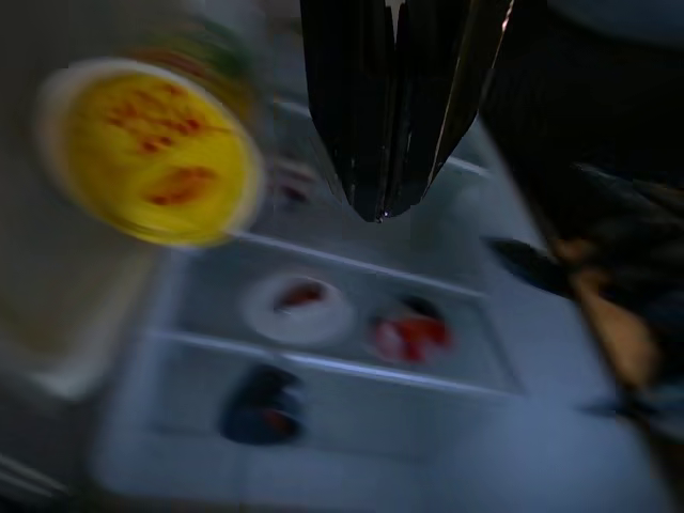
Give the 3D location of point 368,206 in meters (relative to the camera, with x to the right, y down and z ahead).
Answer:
(0.005, -0.013, 0.093)

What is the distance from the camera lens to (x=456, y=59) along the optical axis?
67mm

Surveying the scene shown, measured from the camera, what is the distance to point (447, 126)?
0.076 meters

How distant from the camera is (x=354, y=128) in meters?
0.077

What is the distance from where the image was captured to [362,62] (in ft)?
0.221

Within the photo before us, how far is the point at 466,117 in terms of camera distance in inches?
2.96

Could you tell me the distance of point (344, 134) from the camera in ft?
0.258

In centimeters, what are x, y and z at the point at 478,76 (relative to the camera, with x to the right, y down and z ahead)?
(2.2, -3.2, 7.0)

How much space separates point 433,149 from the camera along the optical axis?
0.080 metres

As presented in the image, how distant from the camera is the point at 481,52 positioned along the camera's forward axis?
6.7 cm

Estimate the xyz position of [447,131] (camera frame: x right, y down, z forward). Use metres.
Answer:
(0.019, -0.024, 0.077)

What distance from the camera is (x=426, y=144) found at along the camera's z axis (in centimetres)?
7.9
